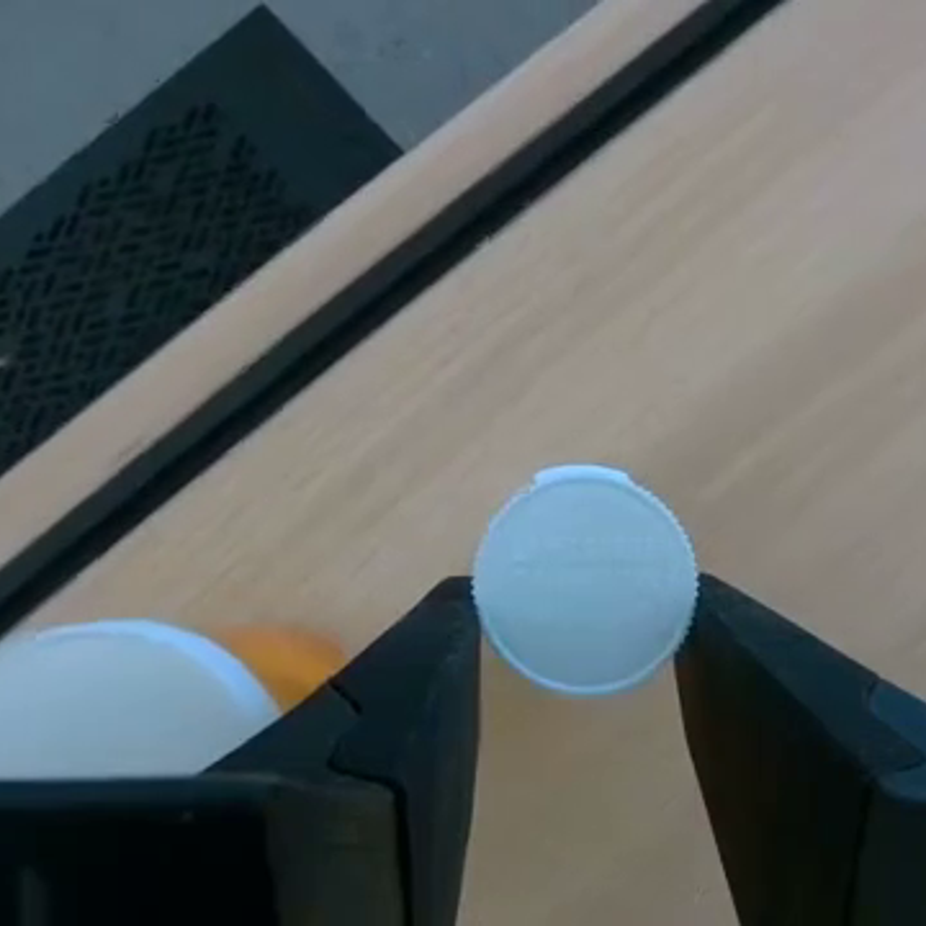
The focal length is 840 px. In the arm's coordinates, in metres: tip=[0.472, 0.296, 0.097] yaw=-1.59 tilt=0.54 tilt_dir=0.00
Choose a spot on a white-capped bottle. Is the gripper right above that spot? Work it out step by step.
White-capped bottle: pixel (585, 580)
Spot straight below the gripper: (574, 616)
Offset right in the picture ~ 0.000 m
Offset up in the picture ~ 0.003 m
Picture right, in the arm's axes = (cos(yaw), sin(yaw)) = (cos(-1.59), sin(-1.59)) = (-0.019, -1.000)
Picture up, in the arm's axes = (-sin(yaw), cos(yaw)) = (1.000, -0.019)
Move = offset right * picture right + offset up * picture up = 0.000 * (-0.019, -1.000) + 0.003 * (1.000, -0.019) = (0.003, 0.000) m
Target = tip + move = (0.472, 0.296) + (0.003, 0.000) = (0.475, 0.296) m
Distance to move = sqrt(0.003**2 + 0.000**2) = 0.003 m
Lined up (within 0.02 m)? 0.003 < 0.02, so yes
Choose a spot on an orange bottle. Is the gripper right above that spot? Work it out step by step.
Orange bottle: pixel (286, 667)
Spot straight below the gripper: (574, 616)
Offset right in the picture ~ -0.044 m
Offset up in the picture ~ -0.008 m
Picture right, in the arm's axes = (cos(yaw), sin(yaw)) = (cos(-1.59), sin(-1.59)) = (-0.019, -1.000)
Picture up, in the arm's axes = (-sin(yaw), cos(yaw)) = (1.000, -0.019)
Move = offset right * picture right + offset up * picture up = -0.044 * (-0.019, -1.000) + (-0.008) * (1.000, -0.019) = (-0.007, 0.044) m
Target = tip + move = (0.472, 0.296) + (-0.007, 0.044) = (0.465, 0.340) m
Distance to move = sqrt((-0.007)**2 + 0.044**2) = 0.045 m
Lined up (within 0.02 m)? 0.045 >= 0.02, so no
